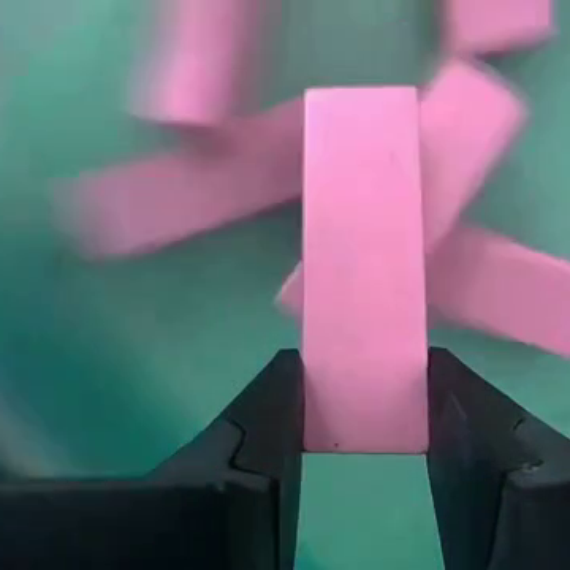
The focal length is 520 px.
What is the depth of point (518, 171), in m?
0.15
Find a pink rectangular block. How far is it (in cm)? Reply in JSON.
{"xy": [491, 26], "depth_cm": 13.2}
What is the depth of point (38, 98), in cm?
14.9
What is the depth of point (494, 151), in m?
0.12
